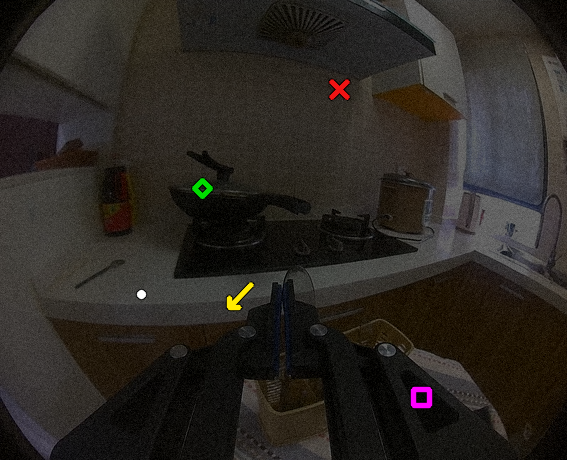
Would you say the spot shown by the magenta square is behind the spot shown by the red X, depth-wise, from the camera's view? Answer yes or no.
no
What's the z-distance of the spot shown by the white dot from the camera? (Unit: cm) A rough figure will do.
Its depth is about 33 cm.
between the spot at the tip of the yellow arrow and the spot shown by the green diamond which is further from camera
Looks like the spot shown by the green diamond.
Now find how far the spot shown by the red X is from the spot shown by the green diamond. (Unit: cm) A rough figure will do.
About 87 cm, straight-line.
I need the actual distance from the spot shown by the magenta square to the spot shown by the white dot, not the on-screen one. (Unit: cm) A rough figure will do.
~42 cm
